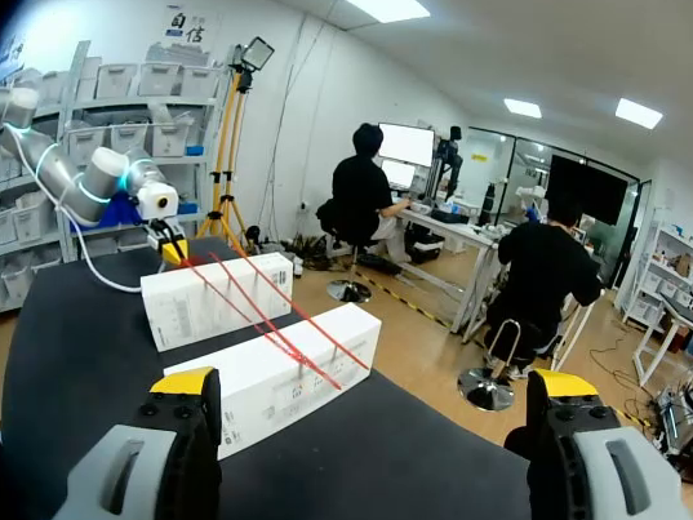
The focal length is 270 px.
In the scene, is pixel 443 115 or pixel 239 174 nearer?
pixel 239 174

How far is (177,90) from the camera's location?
4.470ft

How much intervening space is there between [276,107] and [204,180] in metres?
1.04

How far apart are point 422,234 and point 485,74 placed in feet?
7.98

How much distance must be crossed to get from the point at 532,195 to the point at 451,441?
2.92 meters

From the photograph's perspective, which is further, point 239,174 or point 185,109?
point 239,174

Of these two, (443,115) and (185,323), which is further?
(443,115)

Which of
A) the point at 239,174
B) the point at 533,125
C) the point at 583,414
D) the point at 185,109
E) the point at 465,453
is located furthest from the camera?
the point at 533,125

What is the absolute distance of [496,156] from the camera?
486.8cm

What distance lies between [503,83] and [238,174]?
3.58 meters

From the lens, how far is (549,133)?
12.743ft

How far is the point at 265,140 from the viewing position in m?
2.46

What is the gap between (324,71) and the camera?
8.330ft

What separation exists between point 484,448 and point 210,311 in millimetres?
468

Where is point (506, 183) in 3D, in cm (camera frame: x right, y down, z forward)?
(327.6, -158.7, 476.8)

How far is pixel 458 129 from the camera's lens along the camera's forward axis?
3.00m

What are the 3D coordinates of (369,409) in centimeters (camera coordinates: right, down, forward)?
(2.8, 21.1, 34.2)

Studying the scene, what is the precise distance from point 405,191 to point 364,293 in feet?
3.43

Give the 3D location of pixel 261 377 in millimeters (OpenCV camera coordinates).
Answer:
(-86, 115, 243)

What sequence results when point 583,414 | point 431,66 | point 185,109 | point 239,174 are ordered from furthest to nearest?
point 431,66, point 239,174, point 185,109, point 583,414

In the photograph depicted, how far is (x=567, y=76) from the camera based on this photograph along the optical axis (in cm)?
168.3

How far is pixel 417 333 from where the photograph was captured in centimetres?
186.2

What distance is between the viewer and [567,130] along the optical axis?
325.0 centimetres
